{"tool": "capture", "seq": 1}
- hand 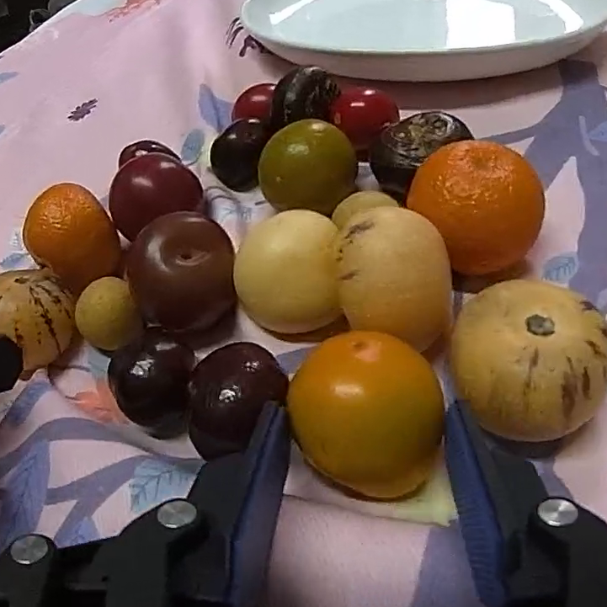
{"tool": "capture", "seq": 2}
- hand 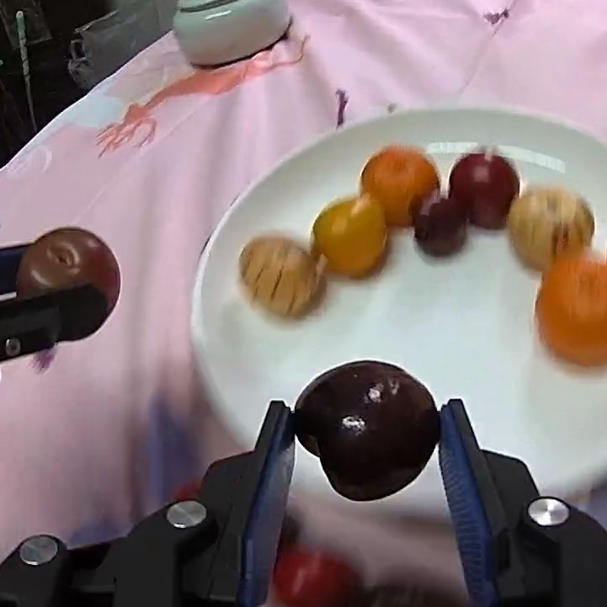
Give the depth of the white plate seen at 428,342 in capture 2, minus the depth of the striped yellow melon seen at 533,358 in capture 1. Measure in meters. 0.125 m
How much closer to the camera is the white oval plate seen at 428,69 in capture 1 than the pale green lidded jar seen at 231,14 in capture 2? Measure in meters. 0.249 m
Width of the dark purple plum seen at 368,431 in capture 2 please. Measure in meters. 0.029 m
